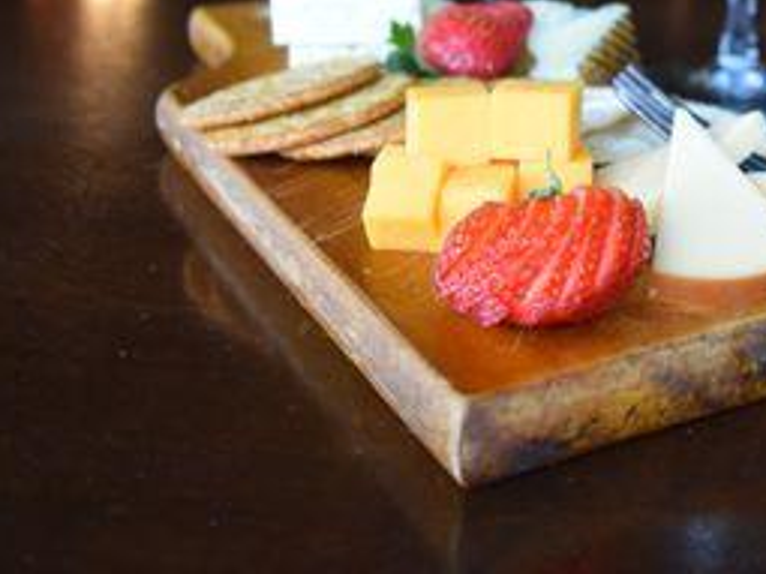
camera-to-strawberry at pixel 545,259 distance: 52.0 cm
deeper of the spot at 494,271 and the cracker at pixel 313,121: the cracker at pixel 313,121
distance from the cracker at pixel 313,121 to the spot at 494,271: 11.9 cm
